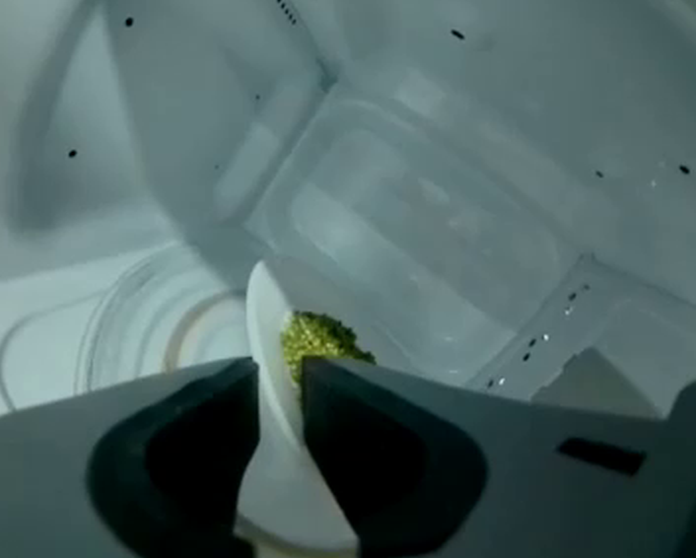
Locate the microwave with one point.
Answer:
[476,8]

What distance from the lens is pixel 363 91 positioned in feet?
0.720

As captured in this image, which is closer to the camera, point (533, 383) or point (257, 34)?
point (257, 34)

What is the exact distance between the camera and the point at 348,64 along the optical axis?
0.180m

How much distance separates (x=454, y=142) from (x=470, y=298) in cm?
14.5

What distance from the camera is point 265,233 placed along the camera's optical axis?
0.941ft

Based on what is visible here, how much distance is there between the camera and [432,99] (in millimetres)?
182

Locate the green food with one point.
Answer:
(320, 344)

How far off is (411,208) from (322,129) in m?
0.110

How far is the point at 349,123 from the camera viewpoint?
0.248 metres

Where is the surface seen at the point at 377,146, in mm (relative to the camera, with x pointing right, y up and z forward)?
(30, 117, 254)

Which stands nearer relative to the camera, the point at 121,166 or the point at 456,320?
the point at 121,166

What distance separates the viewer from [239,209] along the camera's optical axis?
256 mm

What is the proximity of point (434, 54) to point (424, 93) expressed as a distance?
4.5 centimetres

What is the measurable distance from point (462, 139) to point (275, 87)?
148mm

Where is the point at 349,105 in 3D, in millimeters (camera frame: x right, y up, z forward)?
(7, 154, 239)

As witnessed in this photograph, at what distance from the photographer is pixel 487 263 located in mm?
276

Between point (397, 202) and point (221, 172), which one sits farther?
point (397, 202)

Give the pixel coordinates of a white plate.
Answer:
(259, 316)

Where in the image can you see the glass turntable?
(129, 324)

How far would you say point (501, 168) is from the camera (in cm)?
21.9
